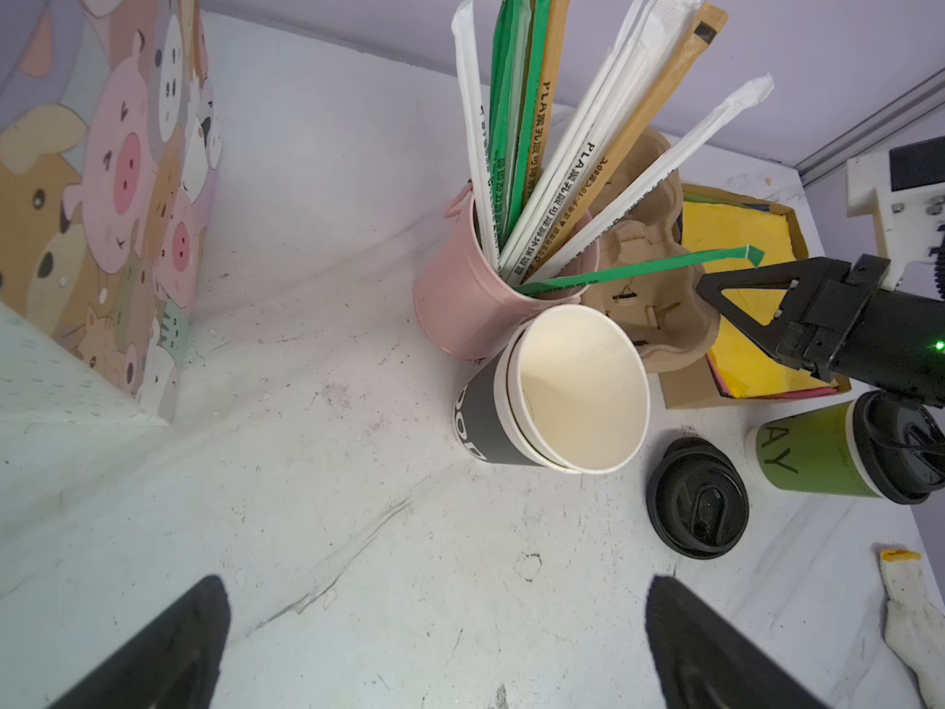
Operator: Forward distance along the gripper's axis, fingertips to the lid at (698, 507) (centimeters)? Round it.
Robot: approx. 21 centimeters
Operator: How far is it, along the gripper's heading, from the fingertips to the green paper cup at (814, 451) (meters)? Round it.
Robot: approx. 0.24 meters
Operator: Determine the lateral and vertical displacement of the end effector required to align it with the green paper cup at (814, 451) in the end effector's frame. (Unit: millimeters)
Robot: right by 336 millimeters / down by 148 millimeters
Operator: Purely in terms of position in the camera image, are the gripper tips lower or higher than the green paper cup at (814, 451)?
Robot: lower
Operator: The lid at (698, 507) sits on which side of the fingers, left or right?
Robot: right
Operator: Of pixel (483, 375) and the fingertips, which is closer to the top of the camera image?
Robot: pixel (483, 375)
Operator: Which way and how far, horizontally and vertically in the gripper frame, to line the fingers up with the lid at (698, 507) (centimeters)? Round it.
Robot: right by 22 centimeters / down by 18 centimeters
